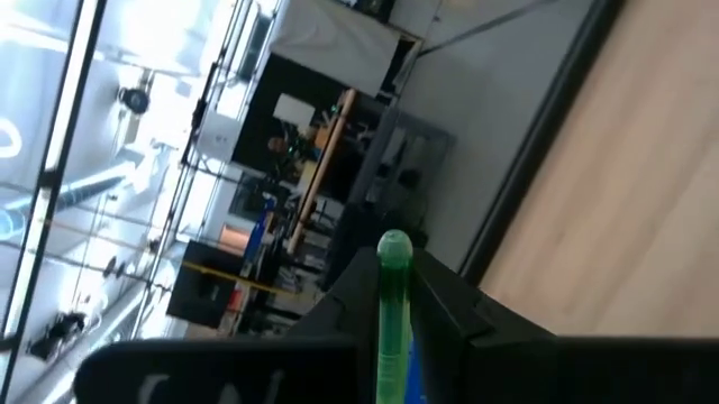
Q: What's the camera's distance to the bright green marker @ <392, 320>?
A: 0.10 metres.
Q: How far does the camera sit from the spot at <107, 167>?
A: 3.51 metres.
Q: Calculate the distance from the bright green marker @ <392, 320> to the spot at <355, 211>.
A: 2.28 metres.
